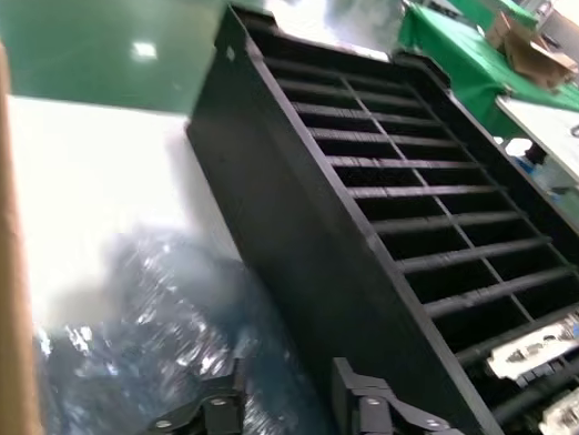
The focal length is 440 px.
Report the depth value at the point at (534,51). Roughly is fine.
172 centimetres.
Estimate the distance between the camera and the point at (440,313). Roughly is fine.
32 centimetres.
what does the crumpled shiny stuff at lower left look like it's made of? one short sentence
It looks like thin, see-through plastic.
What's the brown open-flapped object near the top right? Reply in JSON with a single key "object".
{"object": "cardboard box"}
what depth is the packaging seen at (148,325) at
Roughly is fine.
32 centimetres.
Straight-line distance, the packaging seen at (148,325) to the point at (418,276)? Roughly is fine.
22 centimetres.
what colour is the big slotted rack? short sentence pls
The slotted rack is black.
